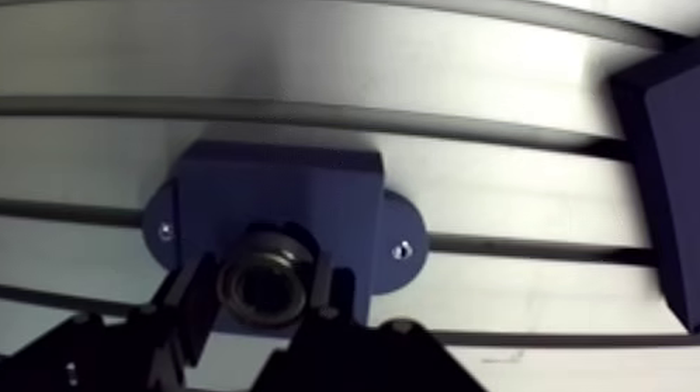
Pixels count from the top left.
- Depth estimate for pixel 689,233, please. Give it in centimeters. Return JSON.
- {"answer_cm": 19.0}
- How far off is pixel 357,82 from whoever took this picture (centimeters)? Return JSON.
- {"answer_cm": 20.1}
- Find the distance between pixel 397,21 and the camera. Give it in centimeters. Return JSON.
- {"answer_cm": 19.2}
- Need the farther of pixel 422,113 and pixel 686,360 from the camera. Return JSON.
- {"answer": "pixel 686,360"}
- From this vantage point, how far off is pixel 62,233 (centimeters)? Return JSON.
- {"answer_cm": 22.7}
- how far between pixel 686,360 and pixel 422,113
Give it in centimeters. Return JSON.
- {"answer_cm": 21.0}
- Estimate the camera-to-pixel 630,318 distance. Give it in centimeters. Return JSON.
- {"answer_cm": 24.1}
